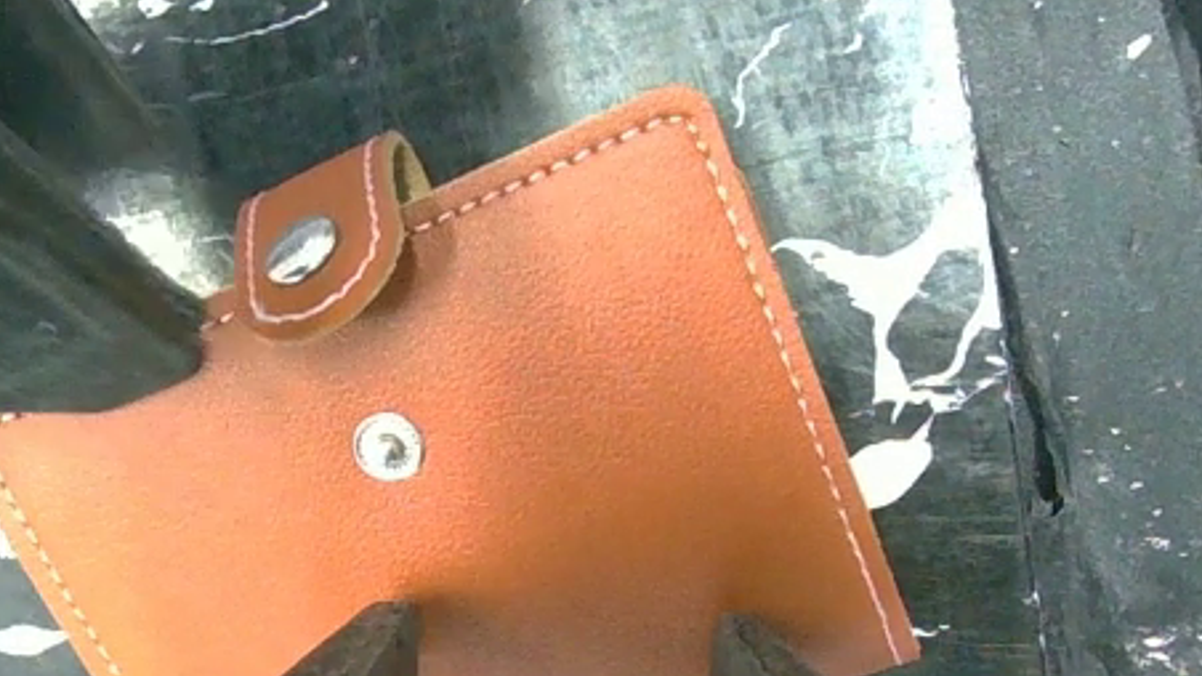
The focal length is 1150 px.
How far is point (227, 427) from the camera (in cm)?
14.2
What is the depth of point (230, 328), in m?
0.138
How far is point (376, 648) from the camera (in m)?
0.126
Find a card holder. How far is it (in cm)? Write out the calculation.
Location: (498, 427)
Edges: (56, 615), (800, 341)
Span in pixels = √((800 − 56)² + (615 − 341)²) = 793 px
Actual span ≈ 10.3 cm
Depth = focal length × actual span ÷ span in pixels = 1150 × 10.3 ÷ 793 = 14.9 cm
